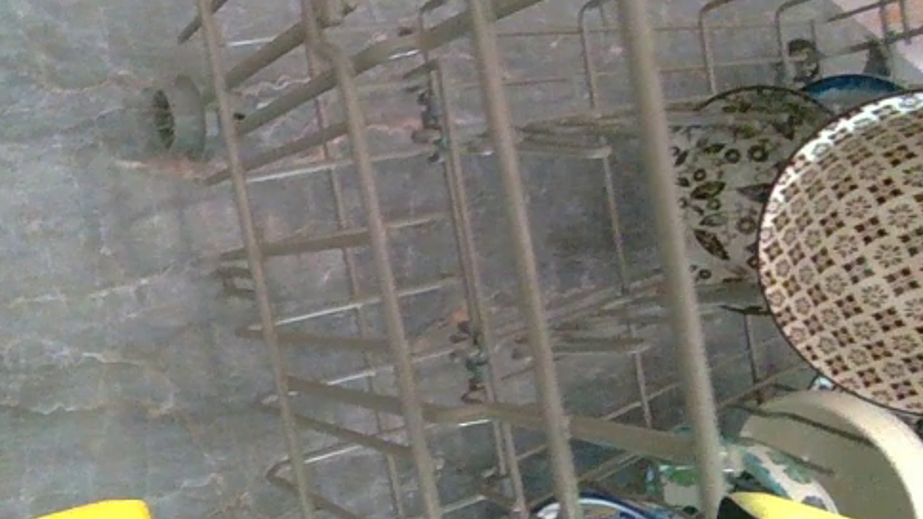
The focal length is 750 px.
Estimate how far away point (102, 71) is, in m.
0.306
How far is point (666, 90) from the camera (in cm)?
50.7
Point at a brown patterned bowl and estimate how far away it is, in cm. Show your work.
Position in the image: (899, 241)
Opposite edges: (899, 96), (899, 409)
Size in pixels = 409 − 96 = 313 px
True size ≈ 11.8 cm
Distance from the camera = focal length × true size / size in pixels = 750 × 11.8 / 313 = 28.3 cm
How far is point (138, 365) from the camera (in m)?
0.307
